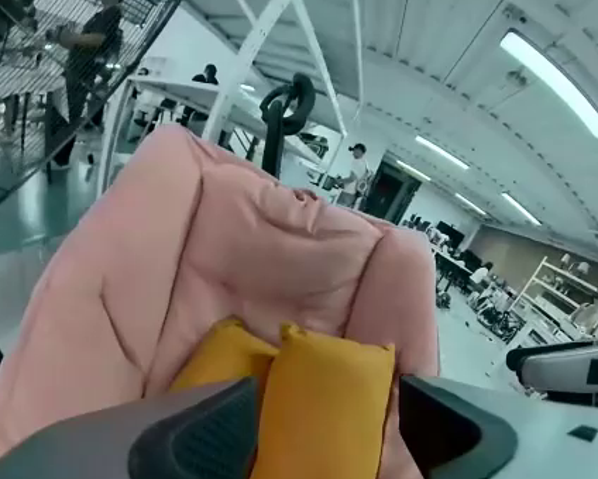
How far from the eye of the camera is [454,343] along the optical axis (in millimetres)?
1899

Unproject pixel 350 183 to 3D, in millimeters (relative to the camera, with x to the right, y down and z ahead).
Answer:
(721, -813, 2983)

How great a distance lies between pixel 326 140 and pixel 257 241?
6.711 feet

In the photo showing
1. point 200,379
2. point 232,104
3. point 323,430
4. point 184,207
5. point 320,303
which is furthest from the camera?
point 232,104

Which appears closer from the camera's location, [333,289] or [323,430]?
[323,430]

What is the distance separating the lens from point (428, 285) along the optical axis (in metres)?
0.369

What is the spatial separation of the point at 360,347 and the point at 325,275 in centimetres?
16.6

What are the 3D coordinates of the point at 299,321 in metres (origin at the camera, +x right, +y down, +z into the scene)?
(-0.001, 0.159, 0.390)

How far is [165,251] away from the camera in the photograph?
31.7 centimetres

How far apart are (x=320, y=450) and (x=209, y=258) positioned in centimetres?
33.1

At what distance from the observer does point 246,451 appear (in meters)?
0.062

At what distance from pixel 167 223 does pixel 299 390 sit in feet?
1.013

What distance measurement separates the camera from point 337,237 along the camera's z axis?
40.1cm

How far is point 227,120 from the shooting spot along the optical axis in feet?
2.110

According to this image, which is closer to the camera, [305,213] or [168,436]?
[168,436]

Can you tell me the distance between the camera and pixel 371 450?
16.6 centimetres

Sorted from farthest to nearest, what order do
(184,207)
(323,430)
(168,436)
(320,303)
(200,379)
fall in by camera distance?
(320,303)
(184,207)
(200,379)
(323,430)
(168,436)

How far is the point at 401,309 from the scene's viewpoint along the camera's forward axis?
1.167ft

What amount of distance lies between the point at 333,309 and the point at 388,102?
474.8cm

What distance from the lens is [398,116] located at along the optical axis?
13.372 feet

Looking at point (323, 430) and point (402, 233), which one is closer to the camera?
point (323, 430)

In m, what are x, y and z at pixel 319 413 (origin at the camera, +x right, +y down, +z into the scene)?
(0.018, 0.192, 0.187)

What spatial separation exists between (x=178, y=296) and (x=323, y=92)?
1536mm
